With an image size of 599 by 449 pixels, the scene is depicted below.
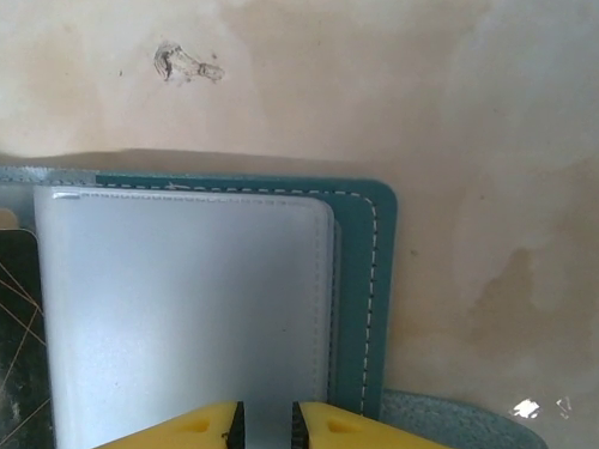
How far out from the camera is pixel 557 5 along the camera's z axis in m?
0.079

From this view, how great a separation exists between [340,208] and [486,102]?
0.031 meters

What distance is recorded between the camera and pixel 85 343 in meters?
0.093

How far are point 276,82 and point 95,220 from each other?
0.044 m

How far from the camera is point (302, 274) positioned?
8.7cm

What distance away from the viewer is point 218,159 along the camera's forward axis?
0.306 ft

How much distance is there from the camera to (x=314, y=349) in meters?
0.089

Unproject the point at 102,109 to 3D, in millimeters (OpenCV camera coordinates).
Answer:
(-41, -24, 96)

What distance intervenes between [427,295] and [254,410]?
4.1cm

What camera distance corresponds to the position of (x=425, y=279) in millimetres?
90

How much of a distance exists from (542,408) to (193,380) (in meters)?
0.067

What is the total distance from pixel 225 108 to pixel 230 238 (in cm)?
2.5

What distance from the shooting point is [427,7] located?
3.26 inches

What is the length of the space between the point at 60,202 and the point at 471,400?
89 mm

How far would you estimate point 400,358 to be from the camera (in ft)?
0.305

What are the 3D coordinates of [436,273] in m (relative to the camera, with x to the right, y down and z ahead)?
(0.025, 0.009, 0.089)

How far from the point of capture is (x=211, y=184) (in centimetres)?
9.0

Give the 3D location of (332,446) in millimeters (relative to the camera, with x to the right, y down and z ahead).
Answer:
(5, 34, 70)
